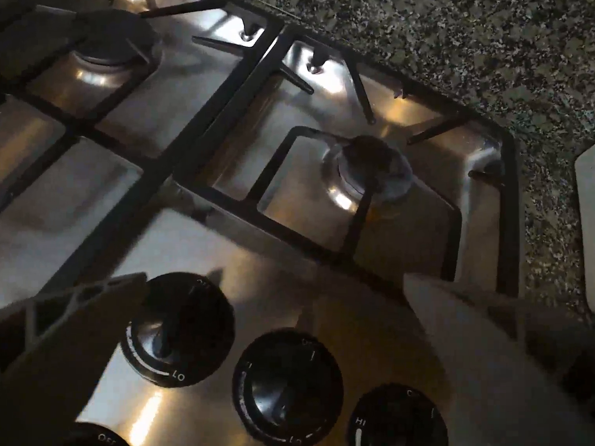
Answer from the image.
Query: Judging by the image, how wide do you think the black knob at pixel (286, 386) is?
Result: approximately 6.6 cm
